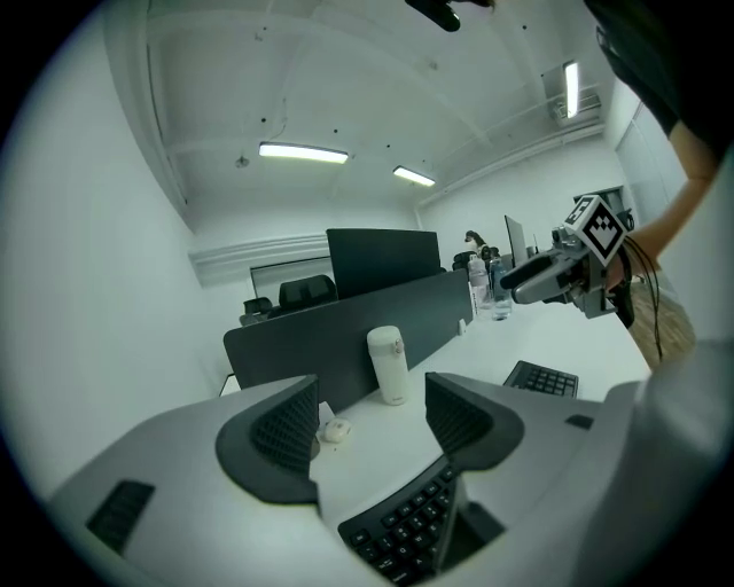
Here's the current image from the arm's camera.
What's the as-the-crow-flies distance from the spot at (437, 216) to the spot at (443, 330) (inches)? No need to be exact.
Close to 179 inches.
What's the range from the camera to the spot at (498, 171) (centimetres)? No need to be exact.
The camera is 280 centimetres from the spot at (498, 171).
